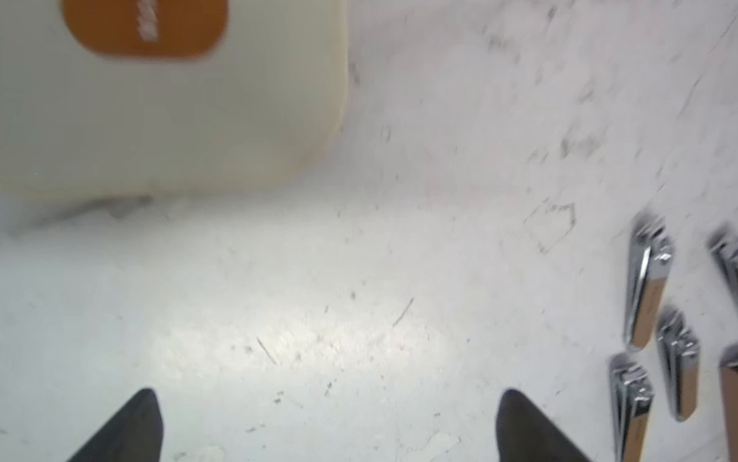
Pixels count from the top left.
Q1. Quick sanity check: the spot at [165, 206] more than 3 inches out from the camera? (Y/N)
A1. Y

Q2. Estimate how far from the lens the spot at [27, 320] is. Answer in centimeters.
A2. 13.3

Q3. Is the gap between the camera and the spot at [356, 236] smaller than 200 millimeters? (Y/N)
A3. Y

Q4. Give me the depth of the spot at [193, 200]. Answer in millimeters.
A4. 139

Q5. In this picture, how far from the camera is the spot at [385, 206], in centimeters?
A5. 16.0

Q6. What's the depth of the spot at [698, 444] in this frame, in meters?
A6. 0.256

